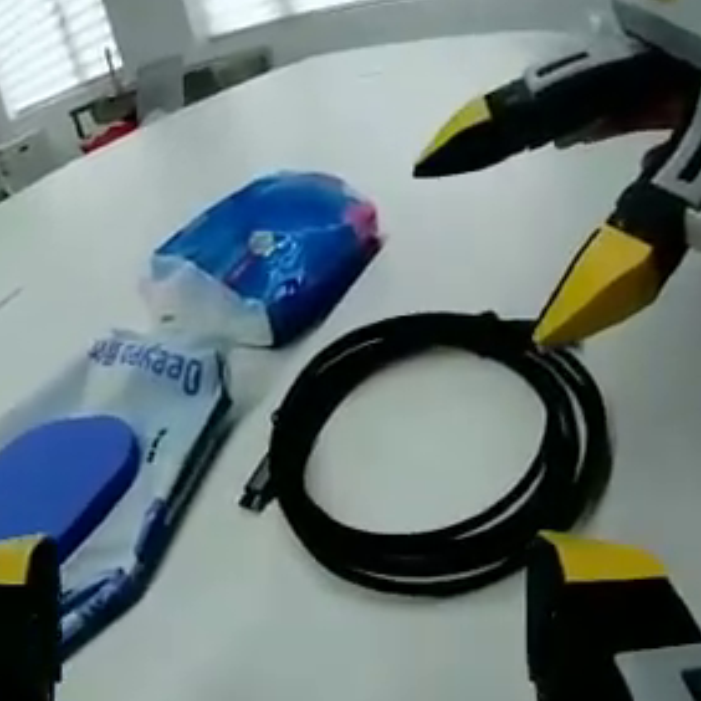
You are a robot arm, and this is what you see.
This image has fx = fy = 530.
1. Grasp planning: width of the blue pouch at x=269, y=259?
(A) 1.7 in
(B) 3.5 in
B
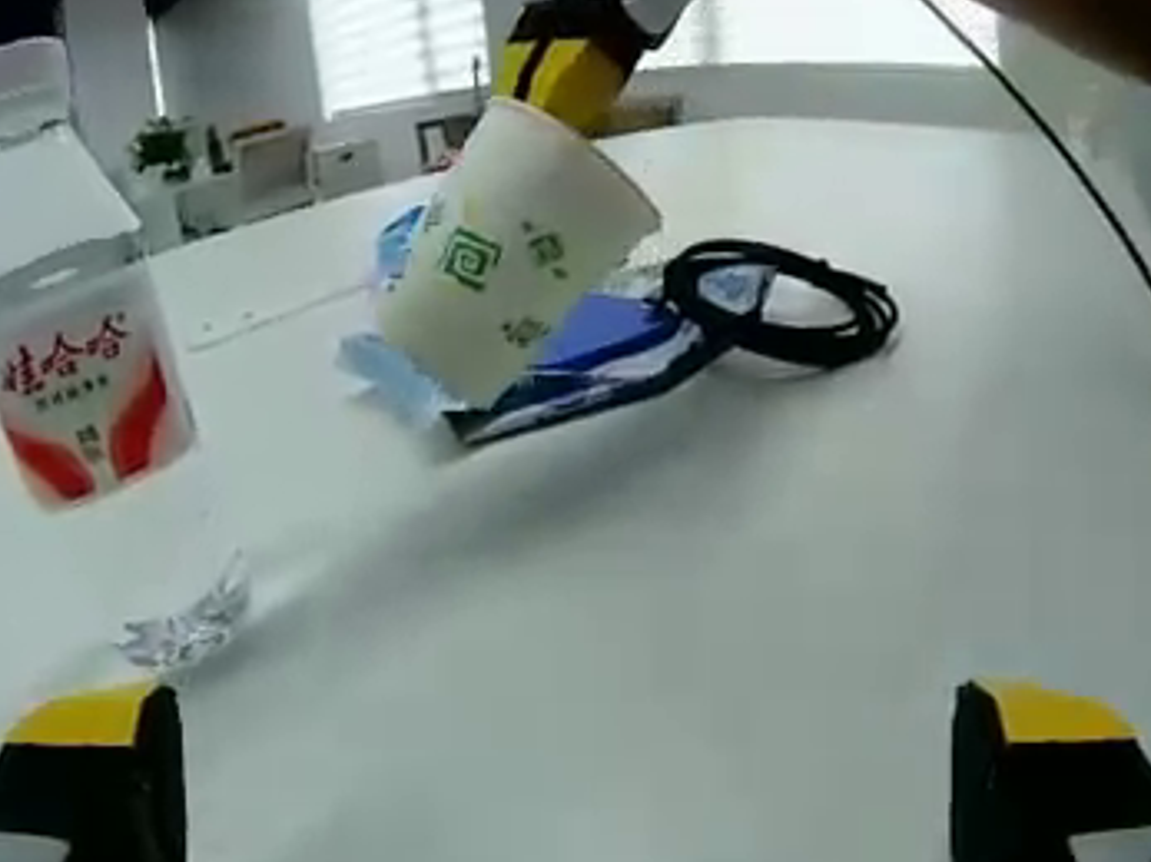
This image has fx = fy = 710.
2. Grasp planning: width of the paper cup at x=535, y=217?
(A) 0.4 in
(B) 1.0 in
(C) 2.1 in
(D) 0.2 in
C
